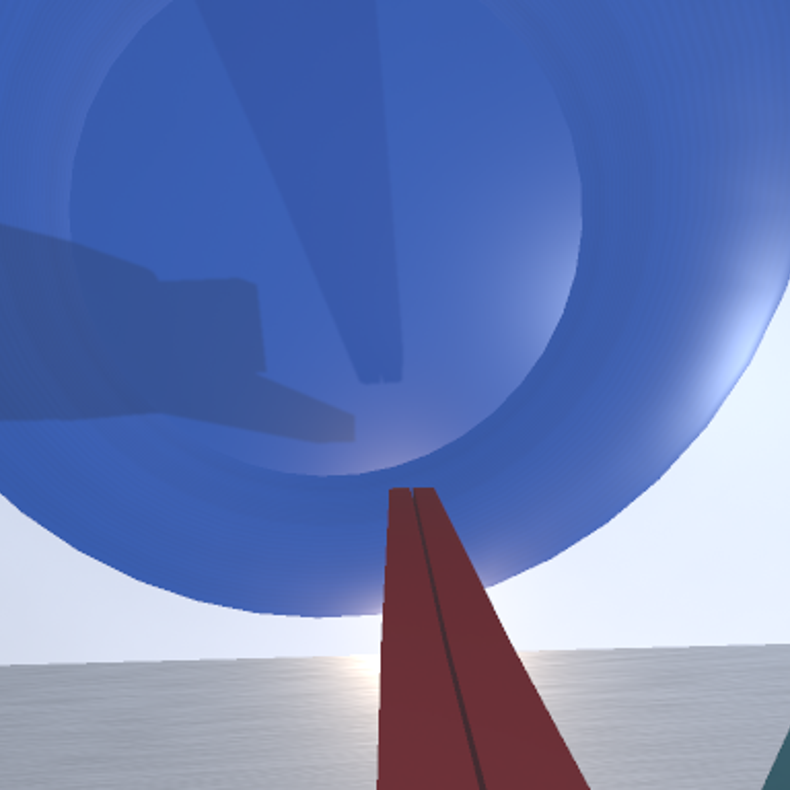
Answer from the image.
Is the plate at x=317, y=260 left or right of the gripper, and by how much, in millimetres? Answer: 24 millimetres to the left
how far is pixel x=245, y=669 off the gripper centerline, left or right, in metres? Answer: 0.054 metres to the left
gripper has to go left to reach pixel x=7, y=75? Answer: yes
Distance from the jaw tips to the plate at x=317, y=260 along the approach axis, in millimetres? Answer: approx. 25 millimetres
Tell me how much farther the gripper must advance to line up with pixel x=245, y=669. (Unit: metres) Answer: approx. 0.026 metres
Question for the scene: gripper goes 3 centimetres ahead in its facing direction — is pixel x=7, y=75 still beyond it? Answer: no
